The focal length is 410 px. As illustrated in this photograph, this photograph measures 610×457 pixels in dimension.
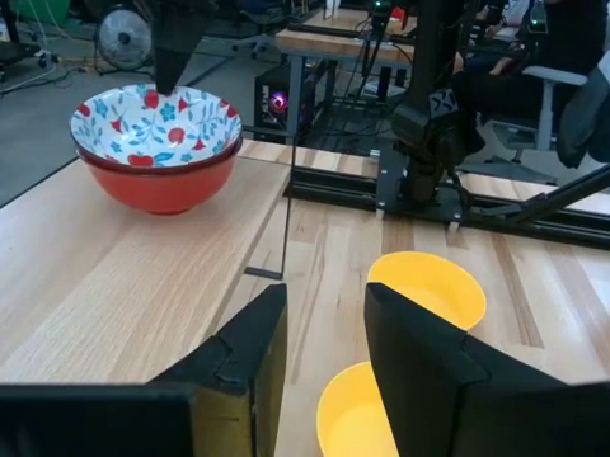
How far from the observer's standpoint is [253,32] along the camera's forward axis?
16.107 feet

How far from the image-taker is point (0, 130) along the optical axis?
264.8 centimetres

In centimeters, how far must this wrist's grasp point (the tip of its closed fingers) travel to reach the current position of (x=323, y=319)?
34.1

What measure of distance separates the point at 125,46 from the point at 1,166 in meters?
1.832

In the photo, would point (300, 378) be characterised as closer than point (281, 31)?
Yes

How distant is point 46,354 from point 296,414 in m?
0.212

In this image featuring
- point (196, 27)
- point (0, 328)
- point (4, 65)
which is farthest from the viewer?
point (4, 65)

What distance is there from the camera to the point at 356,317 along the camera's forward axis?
0.447 metres

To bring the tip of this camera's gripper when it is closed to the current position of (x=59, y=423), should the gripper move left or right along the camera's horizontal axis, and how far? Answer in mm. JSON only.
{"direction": "left", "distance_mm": 28}

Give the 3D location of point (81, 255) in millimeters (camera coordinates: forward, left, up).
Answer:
(272, 151, -18)

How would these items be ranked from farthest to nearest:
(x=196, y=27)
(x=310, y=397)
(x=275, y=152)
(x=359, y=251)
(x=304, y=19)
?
(x=304, y=19) → (x=275, y=152) → (x=359, y=251) → (x=310, y=397) → (x=196, y=27)

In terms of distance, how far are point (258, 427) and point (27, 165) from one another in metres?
2.762

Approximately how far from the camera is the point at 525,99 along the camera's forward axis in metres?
2.042

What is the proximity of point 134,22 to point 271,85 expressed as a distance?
1.948 metres

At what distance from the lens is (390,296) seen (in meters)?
0.096

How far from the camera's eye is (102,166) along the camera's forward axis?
0.261m

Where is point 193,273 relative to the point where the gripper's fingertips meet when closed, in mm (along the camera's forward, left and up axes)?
(157, 80, -9)

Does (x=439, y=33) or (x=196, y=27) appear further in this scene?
(x=439, y=33)

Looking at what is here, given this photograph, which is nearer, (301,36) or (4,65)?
(301,36)

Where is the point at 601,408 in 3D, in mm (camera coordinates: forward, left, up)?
(37, -27, -16)

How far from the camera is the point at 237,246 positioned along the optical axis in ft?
0.966

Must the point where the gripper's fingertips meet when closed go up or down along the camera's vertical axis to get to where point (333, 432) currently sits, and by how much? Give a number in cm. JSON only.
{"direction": "down", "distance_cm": 14.3}

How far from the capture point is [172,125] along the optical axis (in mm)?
345

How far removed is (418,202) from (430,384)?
0.567 metres

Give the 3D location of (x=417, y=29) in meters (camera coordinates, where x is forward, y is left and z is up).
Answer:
(0.483, -0.130, 0.232)

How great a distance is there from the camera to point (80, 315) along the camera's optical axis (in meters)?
0.229

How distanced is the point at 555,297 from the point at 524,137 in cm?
206.5
